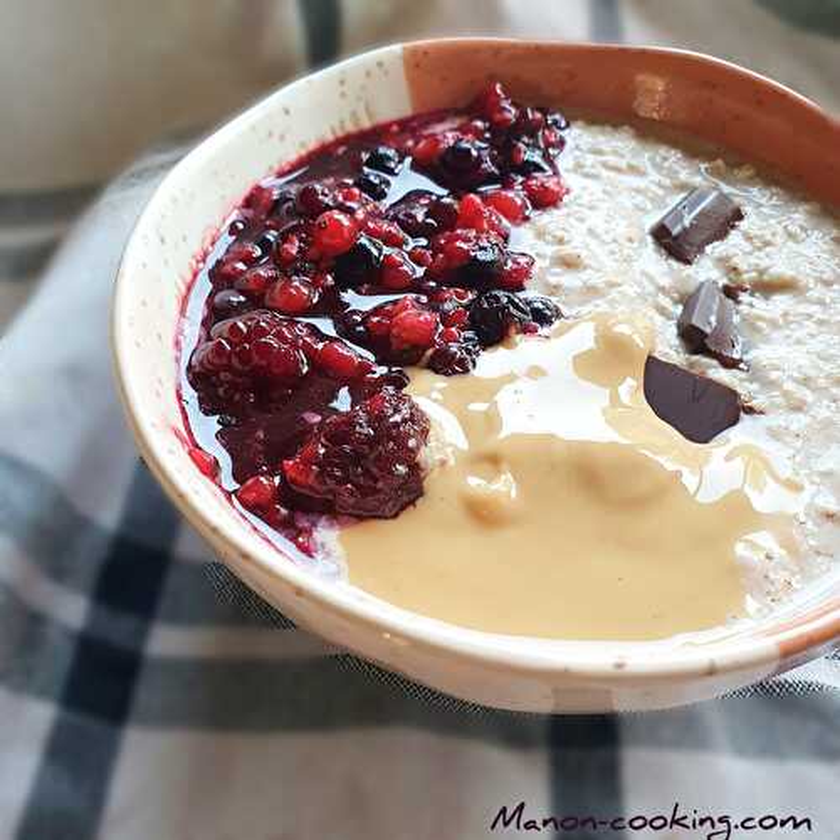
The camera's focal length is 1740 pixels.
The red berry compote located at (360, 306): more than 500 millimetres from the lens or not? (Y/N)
N
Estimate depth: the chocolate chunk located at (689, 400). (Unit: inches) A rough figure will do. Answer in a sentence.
The chocolate chunk located at (689, 400) sits 12 inches from the camera.
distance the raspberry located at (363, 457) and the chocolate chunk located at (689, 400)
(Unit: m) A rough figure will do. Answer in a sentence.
The segment joining the raspberry located at (363, 457) and the chocolate chunk located at (689, 400) has a length of 0.06 metres.
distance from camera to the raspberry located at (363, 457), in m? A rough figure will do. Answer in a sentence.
The distance from the camera to the raspberry located at (363, 457) is 0.30 metres.
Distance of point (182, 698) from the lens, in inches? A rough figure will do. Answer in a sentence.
Point (182, 698) has a depth from the camera of 13 inches.
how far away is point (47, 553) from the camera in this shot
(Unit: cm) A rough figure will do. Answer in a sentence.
In camera coordinates, point (47, 553) has a depth of 34 centimetres.
